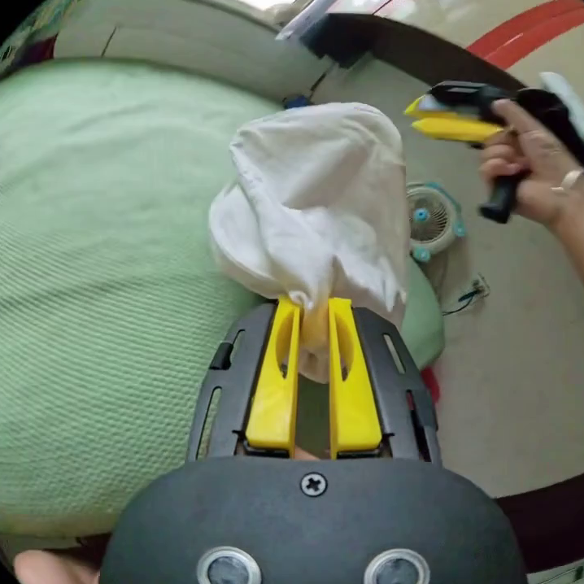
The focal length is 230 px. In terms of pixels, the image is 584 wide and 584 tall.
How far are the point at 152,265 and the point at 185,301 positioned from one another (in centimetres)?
6.2

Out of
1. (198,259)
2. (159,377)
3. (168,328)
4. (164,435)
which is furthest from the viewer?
(198,259)

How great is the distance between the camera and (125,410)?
0.535 feet

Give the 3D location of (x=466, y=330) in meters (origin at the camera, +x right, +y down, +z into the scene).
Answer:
(0.789, 0.162, 0.838)

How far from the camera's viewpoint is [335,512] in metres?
0.037

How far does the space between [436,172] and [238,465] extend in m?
1.271

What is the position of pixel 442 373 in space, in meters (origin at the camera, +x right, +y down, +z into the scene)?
(0.734, 0.391, 0.915)

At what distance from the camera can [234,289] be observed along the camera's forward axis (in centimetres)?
29.5

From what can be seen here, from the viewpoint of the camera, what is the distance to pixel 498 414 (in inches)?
27.11

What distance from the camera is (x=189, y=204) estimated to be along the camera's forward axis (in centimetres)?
32.8

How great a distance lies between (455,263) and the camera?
34.30 inches

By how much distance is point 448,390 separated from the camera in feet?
2.919

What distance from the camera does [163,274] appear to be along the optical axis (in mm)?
253

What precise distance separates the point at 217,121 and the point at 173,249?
0.633m

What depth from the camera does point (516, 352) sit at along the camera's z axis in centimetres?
66.1

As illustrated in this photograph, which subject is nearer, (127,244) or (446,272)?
(127,244)

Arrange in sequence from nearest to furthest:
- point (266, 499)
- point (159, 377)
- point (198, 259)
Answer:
point (266, 499) < point (159, 377) < point (198, 259)

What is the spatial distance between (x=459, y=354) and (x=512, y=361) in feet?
0.868

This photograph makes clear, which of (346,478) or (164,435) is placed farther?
(164,435)

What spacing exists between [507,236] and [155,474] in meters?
1.250

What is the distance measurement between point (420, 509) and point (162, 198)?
41.2 centimetres

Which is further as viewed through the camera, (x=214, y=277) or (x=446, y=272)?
(x=446, y=272)

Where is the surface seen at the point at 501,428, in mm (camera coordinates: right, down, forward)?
(988, 634, 664)
